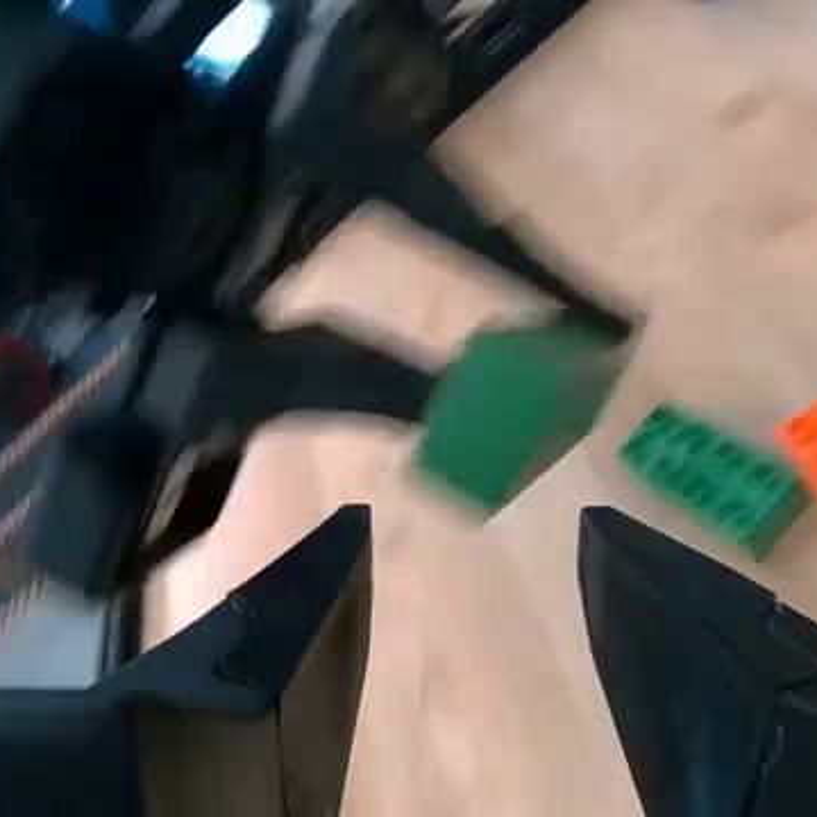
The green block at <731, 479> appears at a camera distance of 0.257 metres.
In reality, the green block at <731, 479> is 0.030 metres wide.
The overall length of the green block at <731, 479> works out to 0.064 metres.
